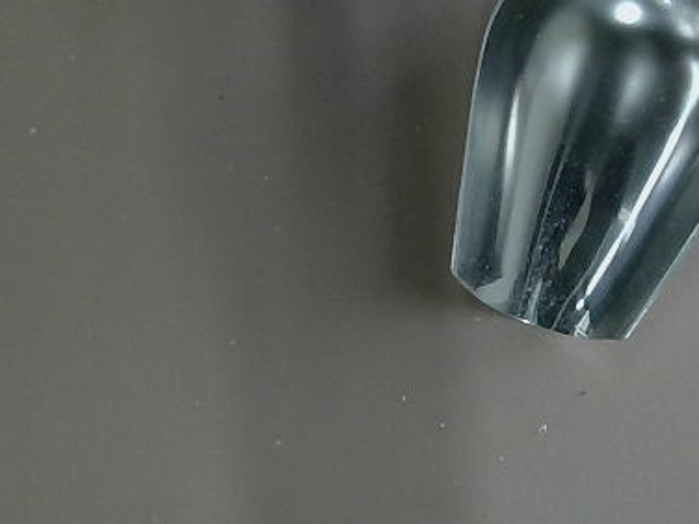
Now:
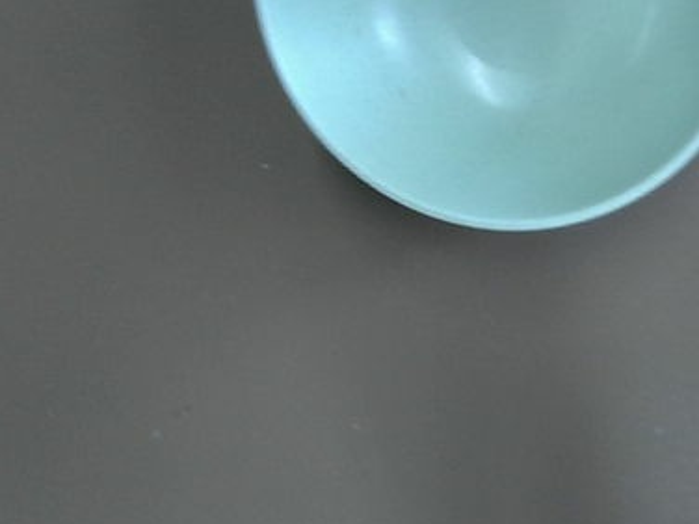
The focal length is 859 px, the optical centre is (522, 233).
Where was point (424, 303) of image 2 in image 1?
out of view
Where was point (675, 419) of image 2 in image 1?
[64, 121]
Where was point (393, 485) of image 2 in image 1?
out of view
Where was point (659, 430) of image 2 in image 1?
[51, 133]
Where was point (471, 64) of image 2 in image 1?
out of view
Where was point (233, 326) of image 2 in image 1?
out of view
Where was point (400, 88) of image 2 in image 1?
out of view
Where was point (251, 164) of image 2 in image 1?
out of view
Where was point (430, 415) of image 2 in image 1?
out of view
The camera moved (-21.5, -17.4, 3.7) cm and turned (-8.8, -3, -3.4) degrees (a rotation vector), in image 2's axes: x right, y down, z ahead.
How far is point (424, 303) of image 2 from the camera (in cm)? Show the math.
Match in image 1: out of view, so can't triangulate
Estimated depth ≈ 30.6 cm
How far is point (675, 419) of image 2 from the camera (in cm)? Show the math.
Match in image 1: (64, 121)
Lens distortion: small
Without the rotation = (64, 121) rotated by (8.8, 3, 3.4) degrees = (117, -38)
Parallax in x = 117 - 675 = -558 px
Pixels from centre = 117 - 522 = -405 px
Depth = (focal length * move right - pixels from centre * move ahead) / parallax = (859 * (-21.5) - (-405) * 3.7) / (-558) = (-18468.5 - (-1498.5)) / (-558) = -16970 / (-558) = 30.4 cm
